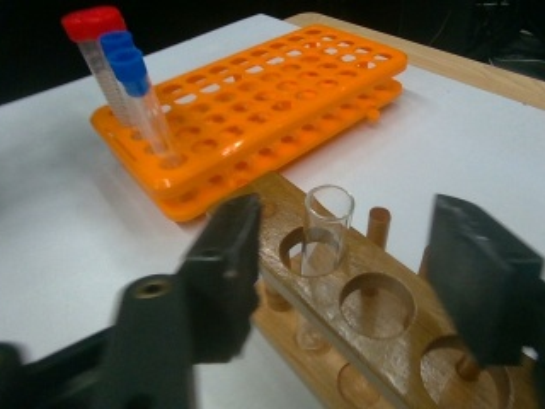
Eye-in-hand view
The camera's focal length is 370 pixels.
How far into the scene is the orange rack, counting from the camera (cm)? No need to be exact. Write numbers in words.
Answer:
twenty-seven centimetres
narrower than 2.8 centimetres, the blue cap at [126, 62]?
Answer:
yep
